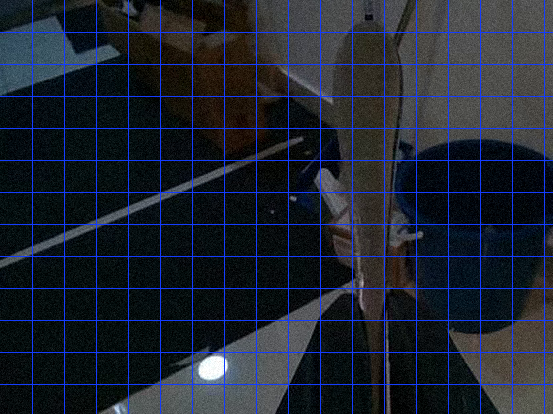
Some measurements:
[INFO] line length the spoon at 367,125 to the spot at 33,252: 1.422 m
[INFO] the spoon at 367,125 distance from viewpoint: 0.115 m
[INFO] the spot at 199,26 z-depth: 1.405 m
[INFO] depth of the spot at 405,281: 1.073 m
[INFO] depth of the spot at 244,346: 1.038 m
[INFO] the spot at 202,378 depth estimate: 1.002 m
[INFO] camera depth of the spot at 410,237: 0.884 m
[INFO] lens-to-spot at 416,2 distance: 0.958 m
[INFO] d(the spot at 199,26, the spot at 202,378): 0.860 m
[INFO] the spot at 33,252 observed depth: 1.392 m
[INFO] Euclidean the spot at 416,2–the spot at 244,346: 0.689 m
